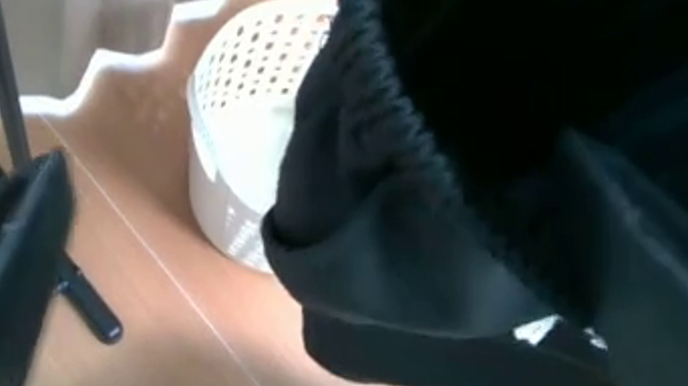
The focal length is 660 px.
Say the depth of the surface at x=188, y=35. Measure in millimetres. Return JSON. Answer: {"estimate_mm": 1261}
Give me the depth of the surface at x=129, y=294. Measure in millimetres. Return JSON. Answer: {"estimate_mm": 1062}
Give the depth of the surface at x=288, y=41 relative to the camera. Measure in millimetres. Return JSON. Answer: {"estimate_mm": 1005}
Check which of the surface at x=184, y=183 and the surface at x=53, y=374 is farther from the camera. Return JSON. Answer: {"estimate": "surface at x=184, y=183"}
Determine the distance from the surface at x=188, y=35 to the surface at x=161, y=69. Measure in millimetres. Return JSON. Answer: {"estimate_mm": 89}
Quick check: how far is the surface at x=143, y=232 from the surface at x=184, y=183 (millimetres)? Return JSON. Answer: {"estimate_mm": 118}
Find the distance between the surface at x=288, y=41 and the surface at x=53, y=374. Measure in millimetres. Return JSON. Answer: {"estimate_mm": 644}
